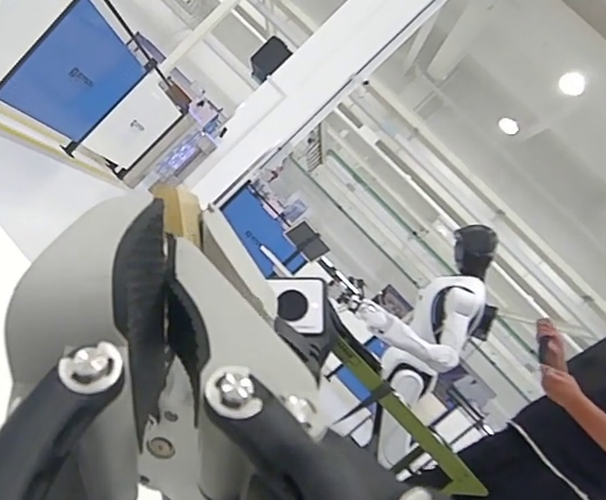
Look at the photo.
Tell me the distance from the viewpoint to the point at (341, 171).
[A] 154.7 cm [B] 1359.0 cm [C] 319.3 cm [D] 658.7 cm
D

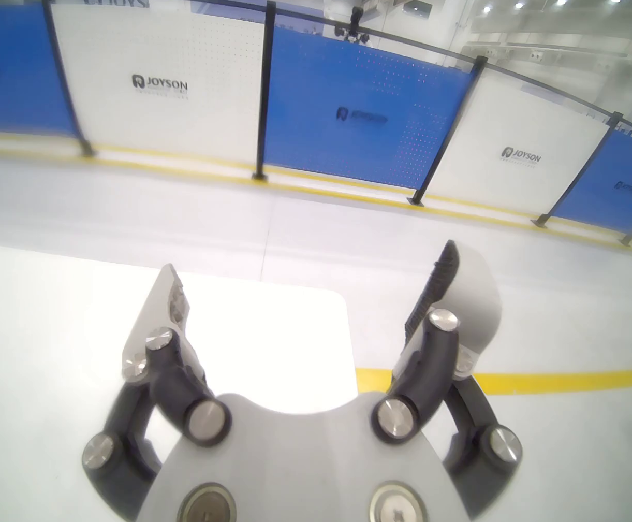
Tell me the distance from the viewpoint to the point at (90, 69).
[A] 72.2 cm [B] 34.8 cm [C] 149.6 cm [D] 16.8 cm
C

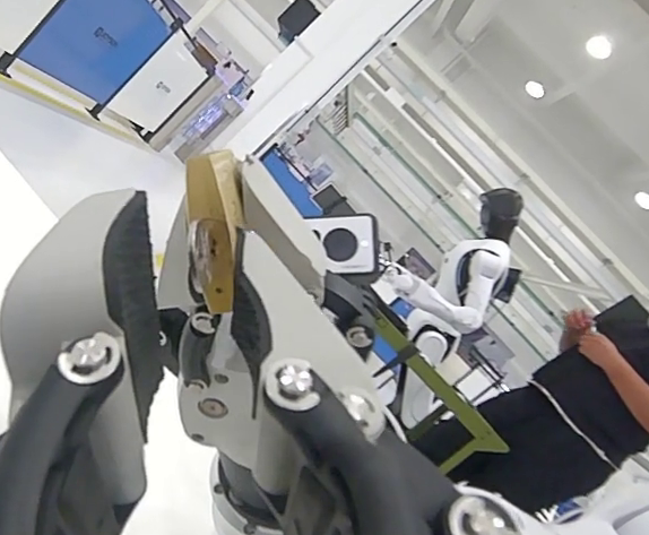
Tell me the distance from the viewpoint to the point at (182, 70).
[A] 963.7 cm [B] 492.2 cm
B

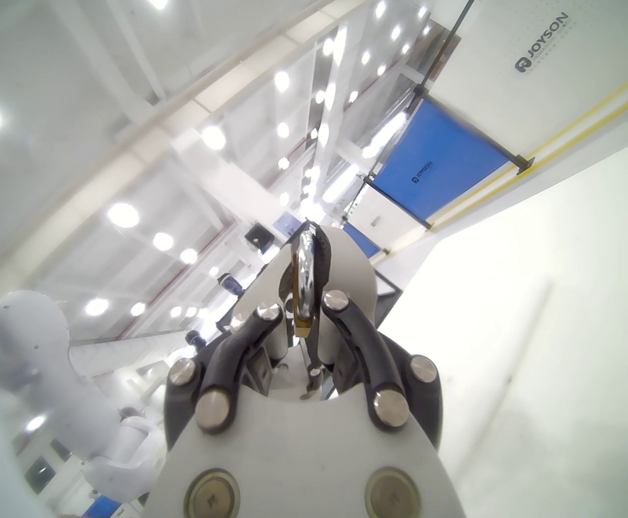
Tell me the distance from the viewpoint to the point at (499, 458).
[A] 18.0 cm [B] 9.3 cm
A

